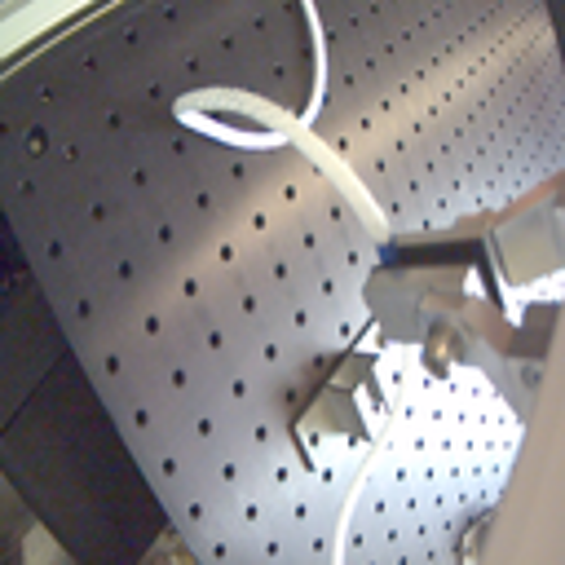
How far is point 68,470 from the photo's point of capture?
33.8 cm

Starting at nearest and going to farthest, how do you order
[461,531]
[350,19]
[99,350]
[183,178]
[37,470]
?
1. [99,350]
2. [183,178]
3. [350,19]
4. [37,470]
5. [461,531]

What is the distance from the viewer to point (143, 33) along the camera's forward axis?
0.702 feet

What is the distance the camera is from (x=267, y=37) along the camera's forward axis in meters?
0.26

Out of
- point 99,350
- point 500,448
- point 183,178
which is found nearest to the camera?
point 99,350

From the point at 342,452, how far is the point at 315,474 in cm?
2.2

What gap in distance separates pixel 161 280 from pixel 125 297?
1.9cm

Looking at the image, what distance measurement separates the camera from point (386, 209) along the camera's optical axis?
0.31 meters

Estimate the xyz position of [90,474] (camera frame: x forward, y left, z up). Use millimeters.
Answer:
(348, 162, -117)

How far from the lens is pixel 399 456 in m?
0.32

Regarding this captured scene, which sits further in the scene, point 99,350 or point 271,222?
point 271,222

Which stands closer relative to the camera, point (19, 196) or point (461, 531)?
point (19, 196)

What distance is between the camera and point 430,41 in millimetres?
340

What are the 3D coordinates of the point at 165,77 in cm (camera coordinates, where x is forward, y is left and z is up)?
(22.1, 6.1, 8.0)

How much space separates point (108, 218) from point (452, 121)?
0.28 m

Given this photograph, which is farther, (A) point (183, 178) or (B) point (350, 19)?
(B) point (350, 19)

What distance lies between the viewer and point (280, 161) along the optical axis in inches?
10.26

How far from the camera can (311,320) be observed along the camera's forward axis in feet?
0.90

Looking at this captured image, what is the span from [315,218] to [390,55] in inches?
4.65

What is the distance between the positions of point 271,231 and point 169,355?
7.7 centimetres

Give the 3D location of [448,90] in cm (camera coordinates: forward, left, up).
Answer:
(35.2, -13.2, 12.0)

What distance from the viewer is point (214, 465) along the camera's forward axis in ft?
0.78

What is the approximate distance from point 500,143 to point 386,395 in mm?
245
